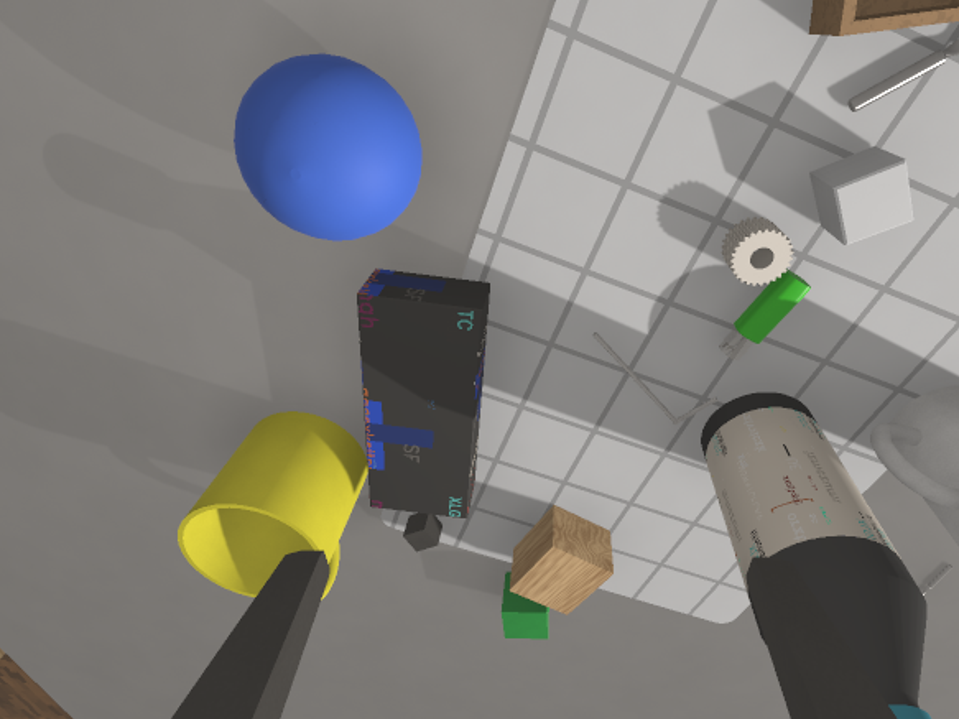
Want to know: the bottle or the plug, nearer the gripper tips? Use a full sentence.
Of the bottle and the plug, the one with less distance to the fingertips is the bottle.
How much left-right adjustment before the fingers are lined up with the gear? I need it in cm. Use a full sentence.
Lining my fingers up with the gear takes a sideways move of 11.3cm right.
Does the hex key @ (647,390) lie closer than 29cm to the tips of the claw?
Yes.
The gripper tips — how far from the drill bit @ (954,48)? I need it in cm. Use a full sentence.
The drill bit @ (954,48) is located 26.7cm from the end effector's fingertips.
Please identify which of the ball and the cube @ (862,194) is closest to the gripper fingertips. Use a full sentence.
Of the ball and the cube @ (862,194), the fingers are closer to the ball.
